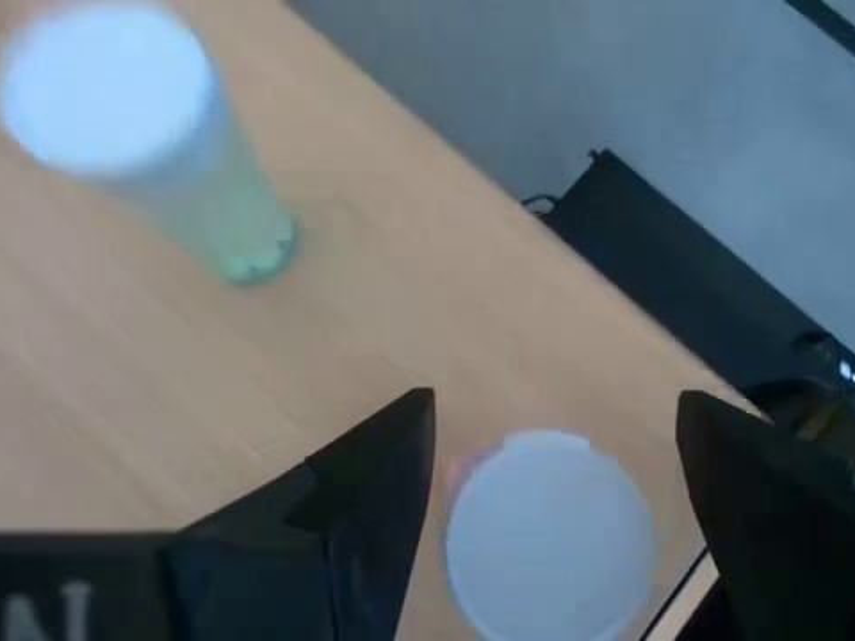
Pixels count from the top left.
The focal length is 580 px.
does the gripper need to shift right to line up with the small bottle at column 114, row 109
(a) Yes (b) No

b

